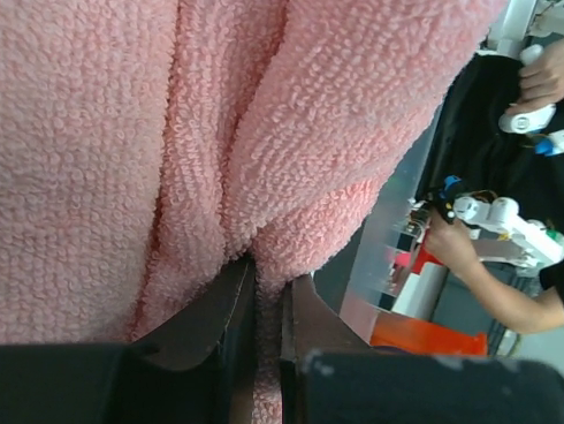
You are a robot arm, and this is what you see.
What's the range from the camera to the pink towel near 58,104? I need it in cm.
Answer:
It's roughly 8.4 cm from the lens.
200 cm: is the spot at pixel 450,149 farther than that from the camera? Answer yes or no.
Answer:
No.
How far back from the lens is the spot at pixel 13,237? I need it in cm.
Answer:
Around 8.9 cm.
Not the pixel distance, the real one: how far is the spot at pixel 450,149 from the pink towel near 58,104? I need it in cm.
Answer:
About 109.1 cm apart.
